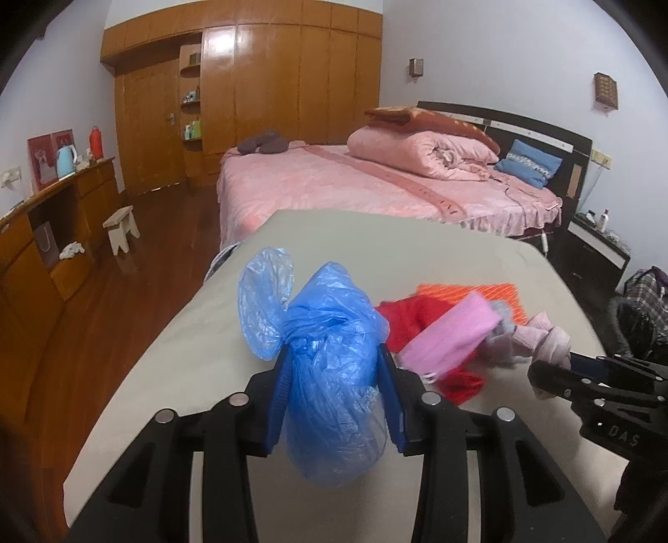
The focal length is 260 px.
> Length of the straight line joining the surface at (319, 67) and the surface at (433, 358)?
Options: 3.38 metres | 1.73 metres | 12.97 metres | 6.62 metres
3.38 metres
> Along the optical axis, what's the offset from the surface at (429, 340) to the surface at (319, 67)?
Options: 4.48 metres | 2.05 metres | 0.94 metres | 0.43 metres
2.05 metres
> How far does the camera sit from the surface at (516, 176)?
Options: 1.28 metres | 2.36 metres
1.28 metres
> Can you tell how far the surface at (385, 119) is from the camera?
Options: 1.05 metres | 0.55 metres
1.05 metres
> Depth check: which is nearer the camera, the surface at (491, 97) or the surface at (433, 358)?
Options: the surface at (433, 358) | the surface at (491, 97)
the surface at (433, 358)
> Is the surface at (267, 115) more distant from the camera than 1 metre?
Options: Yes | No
Yes
